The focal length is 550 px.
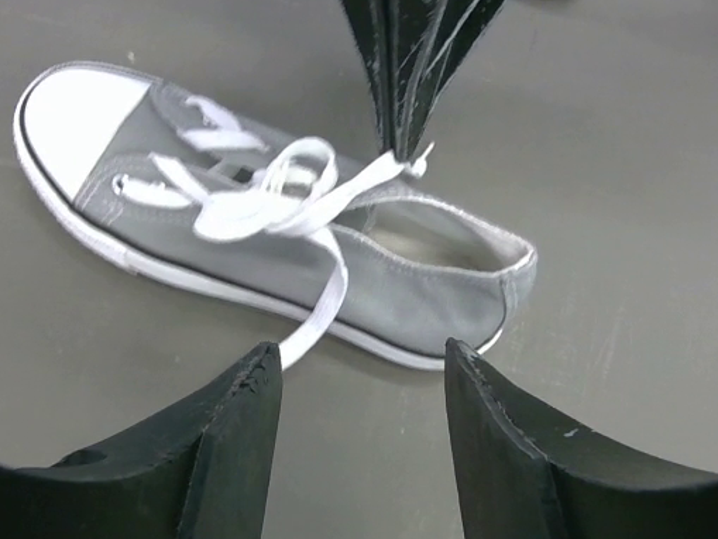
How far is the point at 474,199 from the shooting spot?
310 millimetres

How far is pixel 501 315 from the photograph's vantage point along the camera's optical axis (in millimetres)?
229

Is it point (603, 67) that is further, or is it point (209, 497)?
point (603, 67)

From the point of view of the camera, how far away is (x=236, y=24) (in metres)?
0.338

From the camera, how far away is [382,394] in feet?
0.873

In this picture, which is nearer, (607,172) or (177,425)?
(177,425)

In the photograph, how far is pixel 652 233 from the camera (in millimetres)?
313

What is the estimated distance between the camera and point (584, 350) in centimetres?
28.4

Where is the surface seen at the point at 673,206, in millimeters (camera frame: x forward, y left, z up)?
(320, -183, 37)

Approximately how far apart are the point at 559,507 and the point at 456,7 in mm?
178

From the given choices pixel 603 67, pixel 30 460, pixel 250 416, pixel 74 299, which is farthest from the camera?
pixel 603 67

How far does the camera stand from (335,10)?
1.146ft

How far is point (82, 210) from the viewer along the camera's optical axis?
252 mm

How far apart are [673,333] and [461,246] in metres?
0.138

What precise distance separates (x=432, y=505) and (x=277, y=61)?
260 mm

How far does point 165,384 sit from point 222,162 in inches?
4.21

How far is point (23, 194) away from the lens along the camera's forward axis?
28.6 centimetres

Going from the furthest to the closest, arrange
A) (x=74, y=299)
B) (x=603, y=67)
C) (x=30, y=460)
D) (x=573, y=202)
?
(x=603, y=67) → (x=573, y=202) → (x=74, y=299) → (x=30, y=460)

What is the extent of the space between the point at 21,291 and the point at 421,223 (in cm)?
19.7

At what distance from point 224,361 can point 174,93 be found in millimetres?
130

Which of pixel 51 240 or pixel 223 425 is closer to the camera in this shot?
pixel 223 425

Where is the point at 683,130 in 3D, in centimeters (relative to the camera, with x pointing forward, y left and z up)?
(34.1, -20.1, 8.6)

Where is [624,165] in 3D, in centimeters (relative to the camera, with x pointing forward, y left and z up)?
(32.8, -15.7, 6.1)
